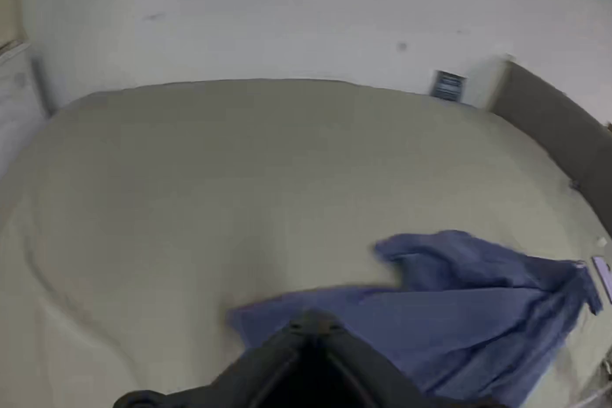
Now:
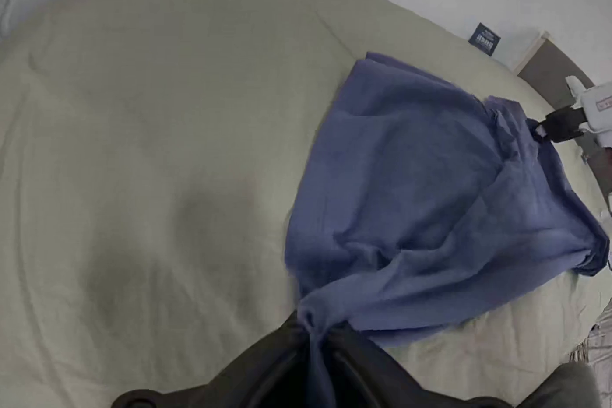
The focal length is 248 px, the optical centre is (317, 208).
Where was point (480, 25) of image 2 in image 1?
[439, 73]
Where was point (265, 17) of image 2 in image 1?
[198, 194]
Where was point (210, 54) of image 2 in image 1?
[154, 271]
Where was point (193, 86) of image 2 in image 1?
[147, 315]
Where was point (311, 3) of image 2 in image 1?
[248, 142]
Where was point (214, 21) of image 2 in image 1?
[155, 215]
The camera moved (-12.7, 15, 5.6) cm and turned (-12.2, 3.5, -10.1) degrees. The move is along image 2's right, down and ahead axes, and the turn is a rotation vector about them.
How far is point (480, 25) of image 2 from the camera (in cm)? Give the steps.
Match in image 1: (439, 73)
Lens distortion: too large to triangulate
Depth ≈ 80.7 cm
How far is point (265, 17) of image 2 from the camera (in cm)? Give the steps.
Match in image 1: (198, 194)
Lens distortion: too large to triangulate
Depth ≈ 29.5 cm
